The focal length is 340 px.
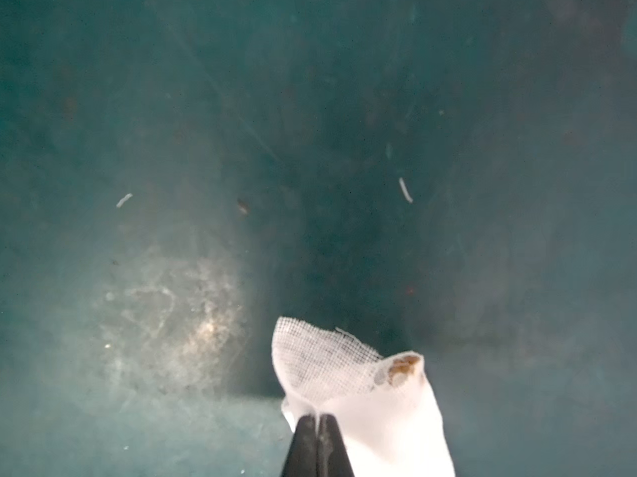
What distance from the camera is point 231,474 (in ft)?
0.38

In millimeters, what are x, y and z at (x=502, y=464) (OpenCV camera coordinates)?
(65, 75, 119)

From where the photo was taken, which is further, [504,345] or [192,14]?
[504,345]

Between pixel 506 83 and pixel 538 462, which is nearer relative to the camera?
pixel 506 83

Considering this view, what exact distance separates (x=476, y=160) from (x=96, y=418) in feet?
0.46

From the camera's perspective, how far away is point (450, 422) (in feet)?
0.37

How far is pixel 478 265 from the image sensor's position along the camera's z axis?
10.1 centimetres

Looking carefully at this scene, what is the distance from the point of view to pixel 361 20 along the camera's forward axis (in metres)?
0.08

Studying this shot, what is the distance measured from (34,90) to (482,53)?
0.11 metres

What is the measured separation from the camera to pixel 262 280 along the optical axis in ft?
0.32

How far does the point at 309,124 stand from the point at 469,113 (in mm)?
42

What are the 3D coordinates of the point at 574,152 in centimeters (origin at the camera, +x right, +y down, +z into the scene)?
(7.0, -2.2, 9.4)

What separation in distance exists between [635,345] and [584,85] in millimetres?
79

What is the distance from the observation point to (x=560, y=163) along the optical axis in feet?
0.31

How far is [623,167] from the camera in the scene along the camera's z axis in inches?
3.78

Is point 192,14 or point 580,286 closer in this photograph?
point 192,14

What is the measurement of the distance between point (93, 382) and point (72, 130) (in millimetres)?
71

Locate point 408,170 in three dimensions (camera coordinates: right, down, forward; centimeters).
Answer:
(2.5, -1.7, 9.3)

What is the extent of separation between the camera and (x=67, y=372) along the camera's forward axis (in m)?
0.10

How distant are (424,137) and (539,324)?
0.217ft

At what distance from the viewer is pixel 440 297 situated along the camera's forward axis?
102mm
